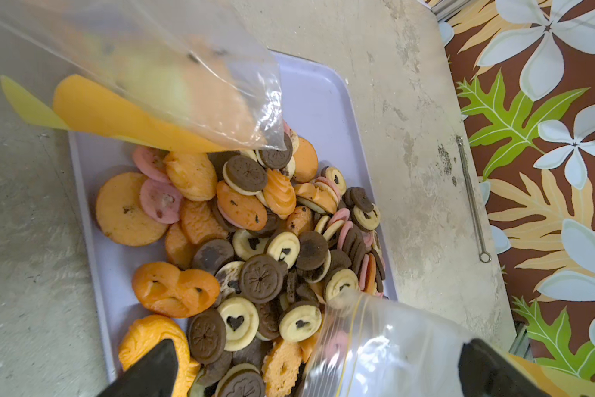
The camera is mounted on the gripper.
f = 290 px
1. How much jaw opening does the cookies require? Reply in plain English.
Width-wise, the cookies comes in at 0.029m.
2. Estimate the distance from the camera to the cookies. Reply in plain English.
The distance between the lens and the cookies is 0.197m.
